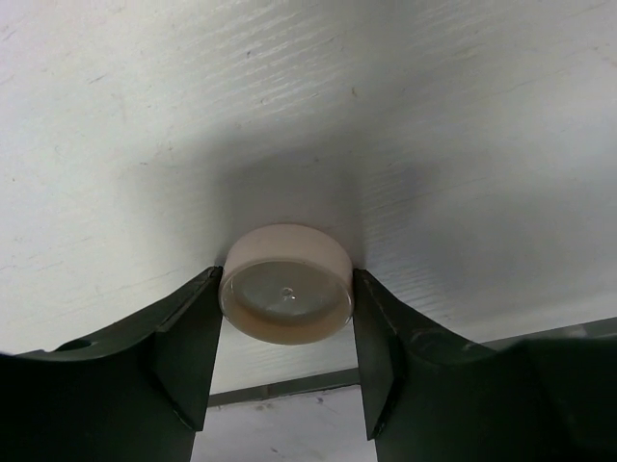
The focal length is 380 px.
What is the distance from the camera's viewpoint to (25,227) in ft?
0.466

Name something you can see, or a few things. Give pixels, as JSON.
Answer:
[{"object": "tiny round clear jar", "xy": [286, 296]}]

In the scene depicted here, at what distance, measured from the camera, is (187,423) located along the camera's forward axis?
10.2cm

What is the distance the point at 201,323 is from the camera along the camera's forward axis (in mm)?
115

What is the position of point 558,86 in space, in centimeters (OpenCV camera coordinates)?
(6.9, -4.0, 10.1)

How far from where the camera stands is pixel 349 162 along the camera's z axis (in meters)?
0.119

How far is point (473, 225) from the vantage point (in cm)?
13.2

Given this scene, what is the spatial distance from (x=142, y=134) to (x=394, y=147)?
7.7 cm

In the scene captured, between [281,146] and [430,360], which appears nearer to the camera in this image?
[430,360]

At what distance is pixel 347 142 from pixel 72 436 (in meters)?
0.095

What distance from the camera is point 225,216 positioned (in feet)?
0.440

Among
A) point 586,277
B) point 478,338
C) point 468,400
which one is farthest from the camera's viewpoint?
point 478,338

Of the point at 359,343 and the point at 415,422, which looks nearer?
the point at 415,422

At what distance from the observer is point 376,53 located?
9.8cm

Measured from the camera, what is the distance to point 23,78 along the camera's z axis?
0.106 metres

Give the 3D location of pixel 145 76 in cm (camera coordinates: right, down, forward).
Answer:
(-4.3, -4.4, 10.4)

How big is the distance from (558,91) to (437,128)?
3.2 centimetres

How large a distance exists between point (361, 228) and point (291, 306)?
4.0 cm
